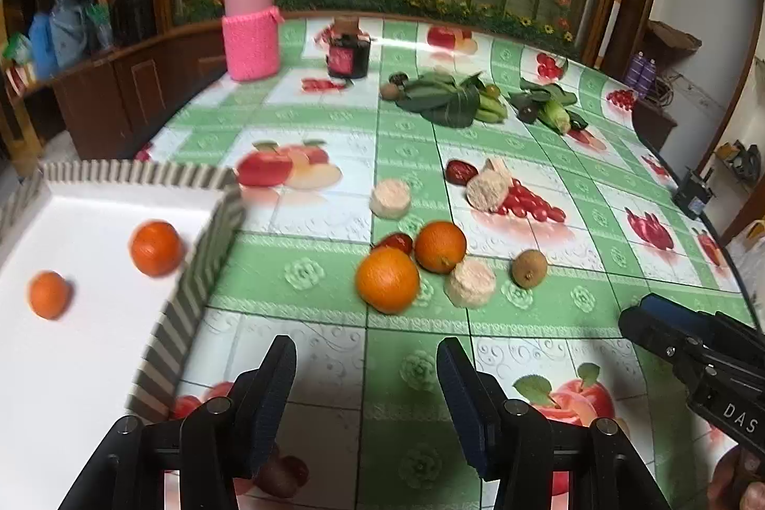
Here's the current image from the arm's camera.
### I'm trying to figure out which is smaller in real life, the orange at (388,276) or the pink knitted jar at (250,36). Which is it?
The orange.

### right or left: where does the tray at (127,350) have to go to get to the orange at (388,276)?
Right.

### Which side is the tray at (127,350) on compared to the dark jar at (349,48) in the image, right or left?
Left.

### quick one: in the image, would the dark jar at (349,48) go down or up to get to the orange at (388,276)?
Down.

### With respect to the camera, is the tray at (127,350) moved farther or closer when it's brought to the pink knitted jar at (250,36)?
Farther.

